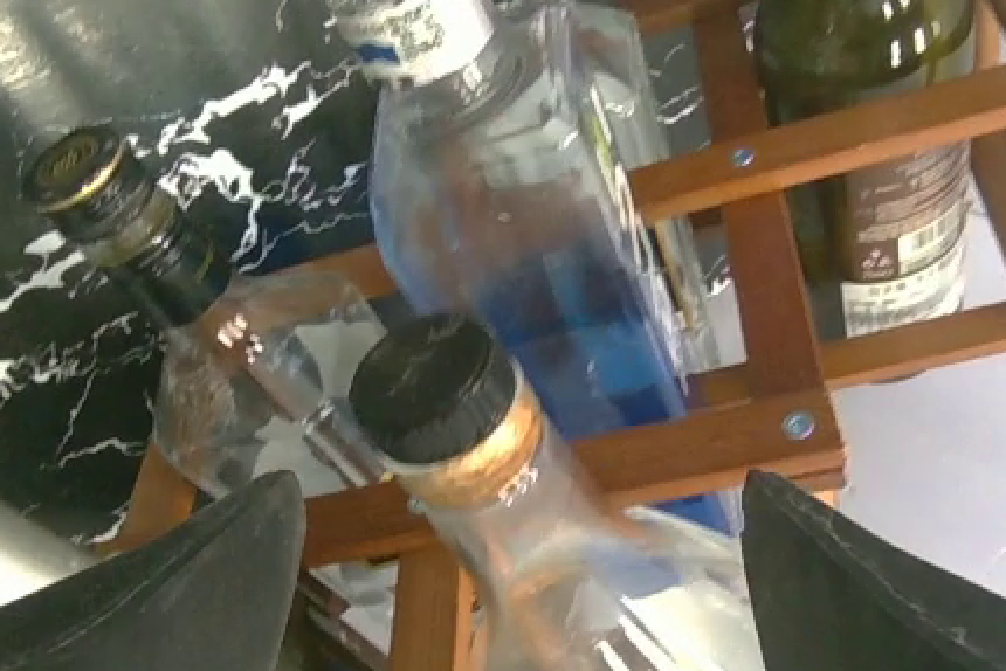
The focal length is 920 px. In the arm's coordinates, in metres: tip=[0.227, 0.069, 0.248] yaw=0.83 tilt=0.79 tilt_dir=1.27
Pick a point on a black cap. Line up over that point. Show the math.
Black cap: at (433, 389)
Where the gripper would land: (472, 451)
Gap right in the image: about -0.001 m
Gap up in the image: about 0.009 m
Image right, in the arm's axes = (cos(yaw), sin(yaw)) = (cos(0.83), sin(0.83)) = (0.675, 0.738)
Image up, in the arm's axes = (-sin(yaw), cos(yaw)) = (-0.738, 0.675)
Move = gap right * image right + gap up * image up = -0.001 * (0.675, 0.738) + 0.009 * (-0.738, 0.675) = (-0.007, 0.005) m
Goal = tip + move = (0.227, 0.069) + (-0.007, 0.005) = (0.220, 0.074) m
Distance to move = sqrt((-0.007)^2 + 0.005^2) = 0.009 m
Already lined up (within 0.02 m)? 0.009 < 0.02, so yes
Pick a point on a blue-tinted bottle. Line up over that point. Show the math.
Blue-tinted bottle: at (525, 188)
Where the gripper would land: (472, 451)
Gap right in the image: about 0.059 m
Gap up in the image: about 0.017 m
Image right, in the arm's axes = (cos(yaw), sin(yaw)) = (cos(0.83), sin(0.83)) = (0.675, 0.738)
Image up, in the arm's axes = (-sin(yaw), cos(yaw)) = (-0.738, 0.675)
Move = gap right * image right + gap up * image up = 0.059 * (0.675, 0.738) + 0.017 * (-0.738, 0.675) = (0.027, 0.055) m
Goal = tip + move = (0.227, 0.069) + (0.027, 0.055) = (0.254, 0.124) m
Distance to move = sqrt(0.027^2 + 0.055^2) = 0.061 m
Already lined up (within 0.02 m)? 0.061 >= 0.02, so no
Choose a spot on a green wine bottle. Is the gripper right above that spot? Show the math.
Green wine bottle: at (857, 24)
Where the gripper would land: (472, 451)
Gap right in the image: about 0.217 m
Gap up in the image: about 0.031 m
Image right, in the arm's axes = (cos(yaw), sin(yaw)) = (cos(0.83), sin(0.83)) = (0.675, 0.738)
Image up, in the arm's axes = (-sin(yaw), cos(yaw)) = (-0.738, 0.675)
Move = gap right * image right + gap up * image up = 0.217 * (0.675, 0.738) + 0.031 * (-0.738, 0.675) = (0.124, 0.181) m
Goal = tip + move = (0.227, 0.069) + (0.124, 0.181) = (0.351, 0.250) m
Distance to move = sqrt(0.124^2 + 0.181^2) = 0.219 m
Lined up (within 0.02 m)? 0.219 >= 0.02, so no
